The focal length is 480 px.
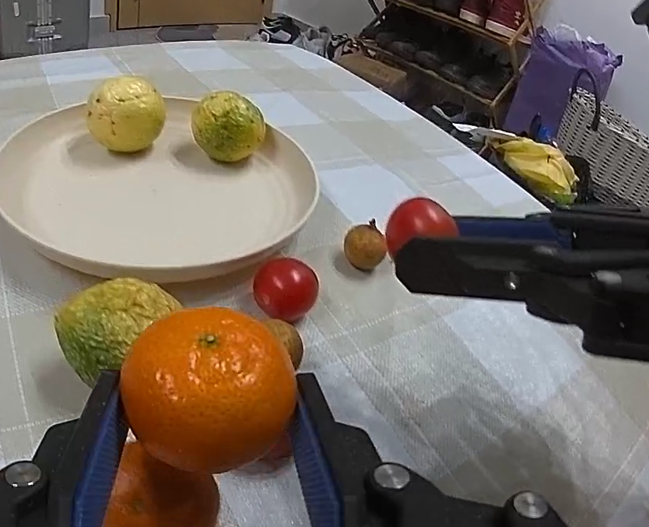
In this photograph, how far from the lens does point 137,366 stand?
0.316 feet

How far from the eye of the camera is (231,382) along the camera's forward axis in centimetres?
9.5

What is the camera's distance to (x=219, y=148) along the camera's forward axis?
0.983ft

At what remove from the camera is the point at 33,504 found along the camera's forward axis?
0.06 metres

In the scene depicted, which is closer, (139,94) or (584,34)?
(139,94)

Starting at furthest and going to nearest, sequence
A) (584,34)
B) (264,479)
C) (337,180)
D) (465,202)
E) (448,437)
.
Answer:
(584,34) → (465,202) → (337,180) → (448,437) → (264,479)

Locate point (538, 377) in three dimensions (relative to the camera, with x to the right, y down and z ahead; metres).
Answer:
(0.123, 0.062, 0.246)

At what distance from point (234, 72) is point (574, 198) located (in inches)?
25.94

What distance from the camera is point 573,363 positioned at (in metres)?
0.26

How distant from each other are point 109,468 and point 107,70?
0.45 meters

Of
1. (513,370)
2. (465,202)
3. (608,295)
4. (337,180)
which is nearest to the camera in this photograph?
(608,295)

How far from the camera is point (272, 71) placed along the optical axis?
0.51 metres

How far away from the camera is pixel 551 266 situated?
125 mm

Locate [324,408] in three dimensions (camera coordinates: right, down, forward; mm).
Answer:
(1, 33, 106)

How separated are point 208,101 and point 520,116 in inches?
51.99

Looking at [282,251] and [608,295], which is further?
[282,251]

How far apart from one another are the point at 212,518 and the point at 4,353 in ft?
0.39

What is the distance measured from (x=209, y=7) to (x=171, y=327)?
2.52m

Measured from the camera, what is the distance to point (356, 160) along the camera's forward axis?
0.38m

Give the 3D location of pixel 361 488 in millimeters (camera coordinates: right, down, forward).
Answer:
(9, 41, 82)

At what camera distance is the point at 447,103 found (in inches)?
63.32

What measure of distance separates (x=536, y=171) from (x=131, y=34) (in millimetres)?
1908
